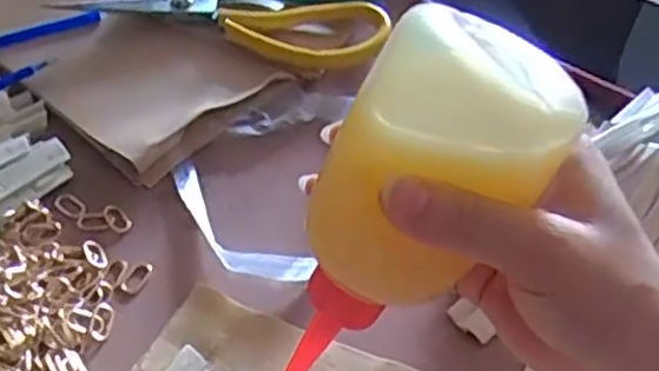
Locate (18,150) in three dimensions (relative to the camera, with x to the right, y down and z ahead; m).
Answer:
(-0.154, -0.018, 0.397)

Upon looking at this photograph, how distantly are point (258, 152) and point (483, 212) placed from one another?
0.643ft

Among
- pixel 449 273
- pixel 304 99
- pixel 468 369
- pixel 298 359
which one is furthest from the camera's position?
pixel 304 99

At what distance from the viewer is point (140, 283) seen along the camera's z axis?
374mm

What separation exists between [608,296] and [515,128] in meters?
0.062

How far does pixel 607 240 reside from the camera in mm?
264

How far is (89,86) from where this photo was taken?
0.433 meters

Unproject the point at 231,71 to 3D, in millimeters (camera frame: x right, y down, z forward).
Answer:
(-55, -64, 456)

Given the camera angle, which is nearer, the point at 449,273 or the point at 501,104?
the point at 501,104

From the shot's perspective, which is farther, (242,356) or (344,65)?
(344,65)

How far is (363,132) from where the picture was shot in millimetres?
260

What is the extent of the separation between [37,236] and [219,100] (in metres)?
0.119

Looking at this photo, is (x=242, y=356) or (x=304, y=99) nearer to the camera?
(x=242, y=356)

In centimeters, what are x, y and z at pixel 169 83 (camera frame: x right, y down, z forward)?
(-8.8, -5.6, 44.6)

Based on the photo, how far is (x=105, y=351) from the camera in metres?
0.348

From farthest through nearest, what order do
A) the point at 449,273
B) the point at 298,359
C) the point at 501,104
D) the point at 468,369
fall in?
the point at 468,369 > the point at 298,359 > the point at 449,273 > the point at 501,104

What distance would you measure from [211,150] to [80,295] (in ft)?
0.345

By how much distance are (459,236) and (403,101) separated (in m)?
0.046

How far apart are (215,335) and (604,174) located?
176 millimetres

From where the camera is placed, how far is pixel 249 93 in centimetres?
44.0

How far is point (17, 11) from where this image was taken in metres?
0.466

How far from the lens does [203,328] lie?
357 mm

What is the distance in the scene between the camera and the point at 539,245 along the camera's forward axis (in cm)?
25.7
